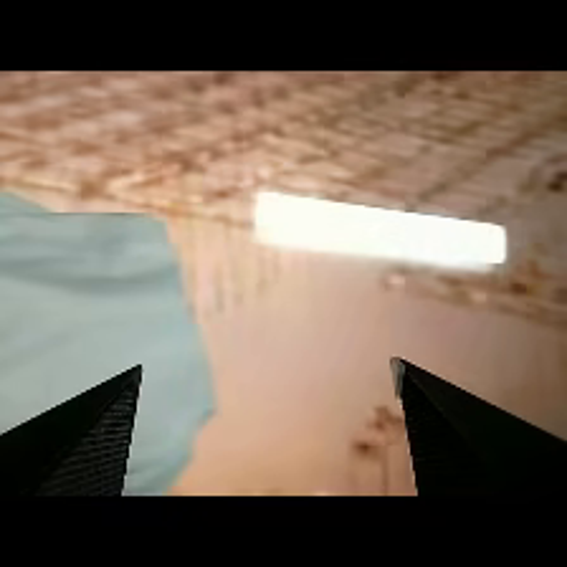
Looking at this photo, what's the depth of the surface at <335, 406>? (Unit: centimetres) 43.3 centimetres
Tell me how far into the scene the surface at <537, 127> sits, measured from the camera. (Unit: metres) 0.474 metres
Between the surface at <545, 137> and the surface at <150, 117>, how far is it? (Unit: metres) 0.303 metres
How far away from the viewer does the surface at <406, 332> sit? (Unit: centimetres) 44.6 centimetres
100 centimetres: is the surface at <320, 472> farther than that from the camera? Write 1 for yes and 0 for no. 0
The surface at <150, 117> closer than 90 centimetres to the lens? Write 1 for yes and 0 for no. 1
